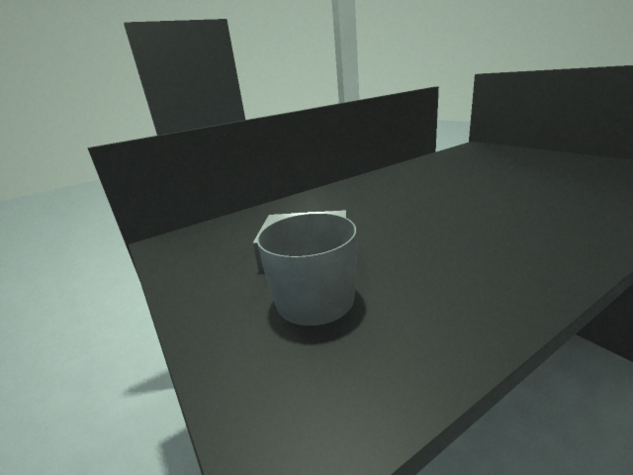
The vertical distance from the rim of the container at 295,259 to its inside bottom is 11 cm.
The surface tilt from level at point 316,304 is 84 degrees.
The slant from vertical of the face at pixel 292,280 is 3 degrees.
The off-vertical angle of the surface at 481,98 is 0 degrees.
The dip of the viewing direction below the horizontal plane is 26 degrees.
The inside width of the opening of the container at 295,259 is 13 cm.
